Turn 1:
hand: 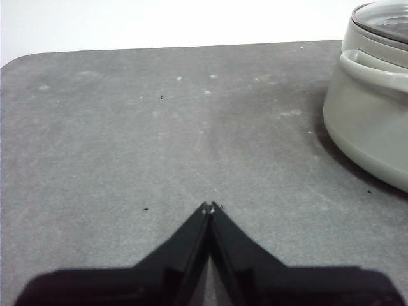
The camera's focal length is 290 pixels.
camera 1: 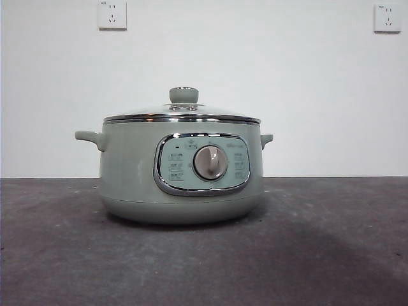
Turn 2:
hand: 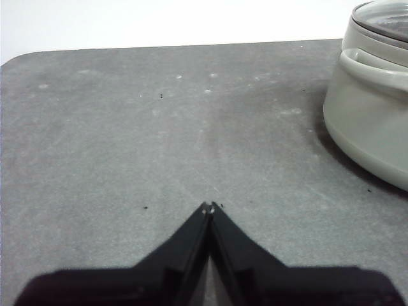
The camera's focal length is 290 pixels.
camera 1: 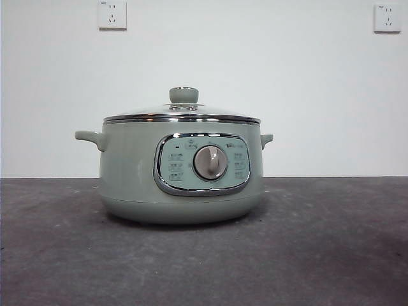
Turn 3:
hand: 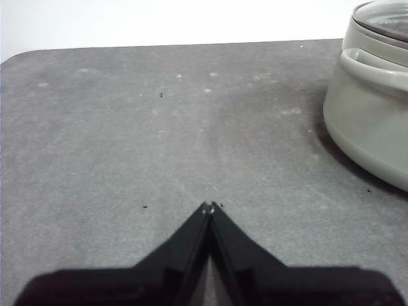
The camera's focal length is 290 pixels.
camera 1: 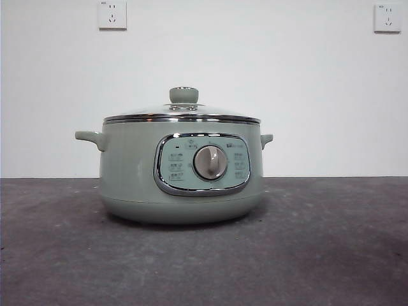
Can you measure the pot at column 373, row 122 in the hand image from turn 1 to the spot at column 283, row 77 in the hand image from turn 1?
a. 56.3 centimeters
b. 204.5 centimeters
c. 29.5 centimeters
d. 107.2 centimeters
c
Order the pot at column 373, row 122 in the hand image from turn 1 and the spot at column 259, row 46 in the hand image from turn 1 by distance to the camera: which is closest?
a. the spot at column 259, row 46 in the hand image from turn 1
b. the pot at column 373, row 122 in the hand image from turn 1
b
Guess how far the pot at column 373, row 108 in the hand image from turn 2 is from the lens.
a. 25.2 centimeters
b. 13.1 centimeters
a
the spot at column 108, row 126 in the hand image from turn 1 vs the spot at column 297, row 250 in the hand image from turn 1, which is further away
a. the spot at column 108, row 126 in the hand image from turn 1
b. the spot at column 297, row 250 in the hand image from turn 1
a
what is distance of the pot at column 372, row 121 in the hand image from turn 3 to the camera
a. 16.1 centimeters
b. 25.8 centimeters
b
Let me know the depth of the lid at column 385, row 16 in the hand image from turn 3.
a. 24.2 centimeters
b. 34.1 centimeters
b
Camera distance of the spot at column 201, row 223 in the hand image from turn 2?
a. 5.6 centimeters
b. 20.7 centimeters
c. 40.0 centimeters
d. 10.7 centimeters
d
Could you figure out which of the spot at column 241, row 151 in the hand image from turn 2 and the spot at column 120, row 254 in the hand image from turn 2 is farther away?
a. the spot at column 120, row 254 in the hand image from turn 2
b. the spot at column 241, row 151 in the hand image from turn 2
b
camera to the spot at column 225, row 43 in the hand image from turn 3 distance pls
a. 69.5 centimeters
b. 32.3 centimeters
a
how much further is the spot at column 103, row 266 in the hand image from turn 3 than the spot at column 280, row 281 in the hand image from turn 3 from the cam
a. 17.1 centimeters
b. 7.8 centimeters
a
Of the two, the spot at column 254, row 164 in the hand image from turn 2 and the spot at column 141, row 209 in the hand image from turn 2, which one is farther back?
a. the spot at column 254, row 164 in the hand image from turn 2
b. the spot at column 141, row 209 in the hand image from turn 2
a
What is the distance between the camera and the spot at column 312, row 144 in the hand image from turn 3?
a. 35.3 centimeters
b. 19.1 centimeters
a
